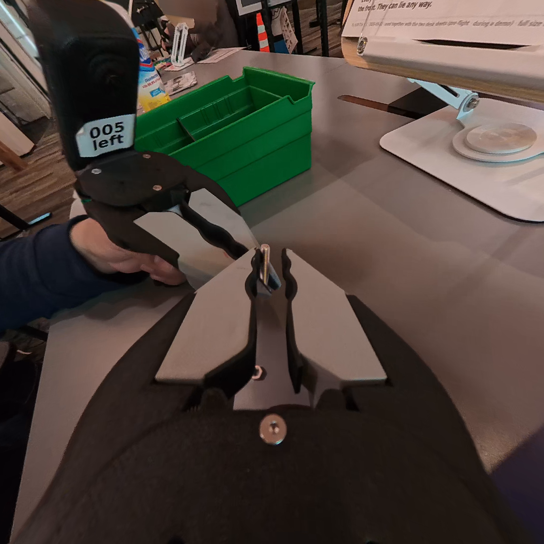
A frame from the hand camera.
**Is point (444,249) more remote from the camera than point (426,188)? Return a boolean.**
false

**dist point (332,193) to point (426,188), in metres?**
about 0.104 m

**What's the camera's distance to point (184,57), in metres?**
about 1.255 m

